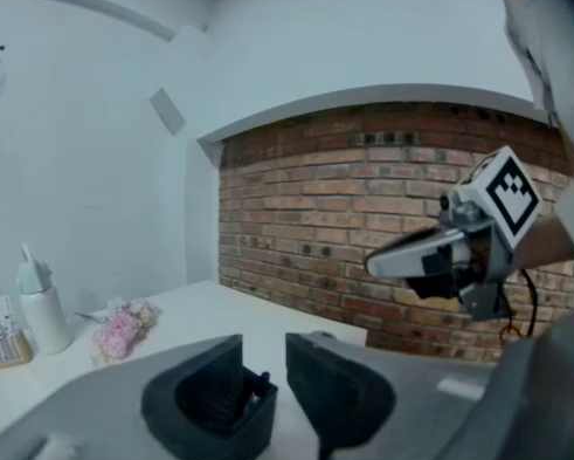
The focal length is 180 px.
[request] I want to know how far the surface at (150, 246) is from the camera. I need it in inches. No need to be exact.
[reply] About 26 in from the camera.
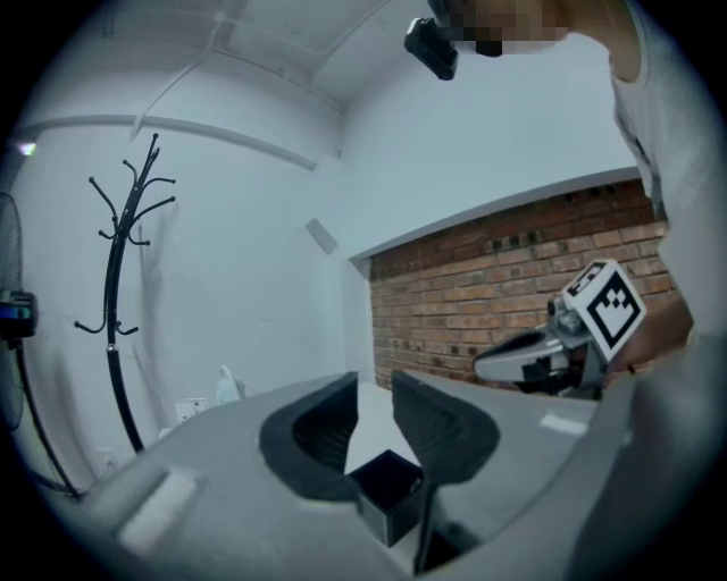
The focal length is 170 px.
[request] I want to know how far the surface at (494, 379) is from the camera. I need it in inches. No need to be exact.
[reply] About 6 in from the camera.
